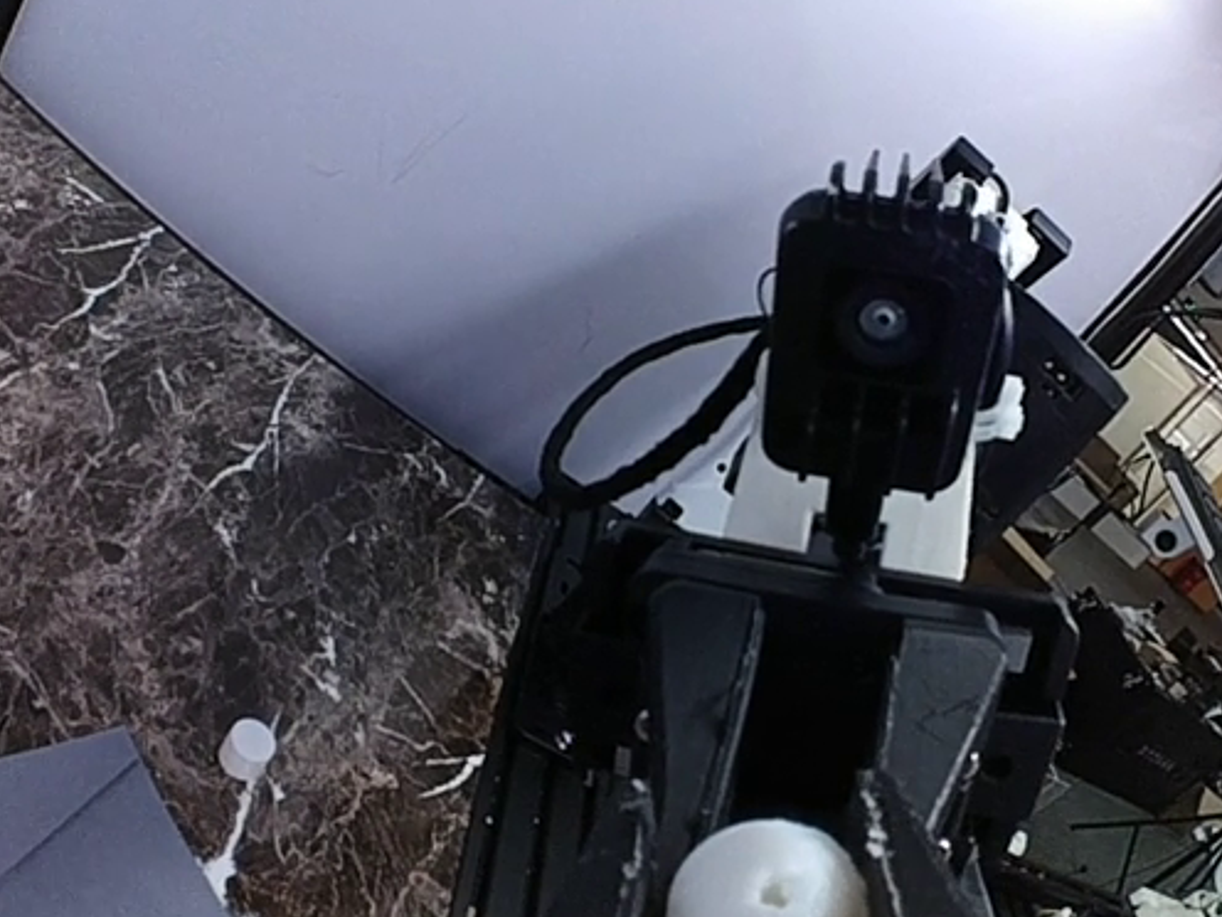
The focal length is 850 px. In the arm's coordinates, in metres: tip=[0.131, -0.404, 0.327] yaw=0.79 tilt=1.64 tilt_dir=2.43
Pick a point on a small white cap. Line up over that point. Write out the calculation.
Small white cap: pixel (247, 753)
Where the gripper would land: (675, 870)
Offset right in the image ≈ -0.052 m
Offset up in the image ≈ 0.169 m
Image right, in the arm's axes = (cos(yaw), sin(yaw)) = (cos(0.79), sin(0.79)) = (0.704, 0.710)
Image up, in the arm's axes = (-sin(yaw), cos(yaw)) = (-0.710, 0.704)
Move = offset right × image right + offset up × image up = -0.052 × (0.704, 0.710) + 0.169 × (-0.710, 0.704) = (-0.157, 0.082) m
New position = tip + move = (0.131, -0.404) + (-0.157, 0.082) = (-0.026, -0.322) m
Distance to move = √((-0.157)² + 0.082²) = 0.177 m
Lined up to begin with (within 0.02 m)? 0.177 ≥ 0.02, so no
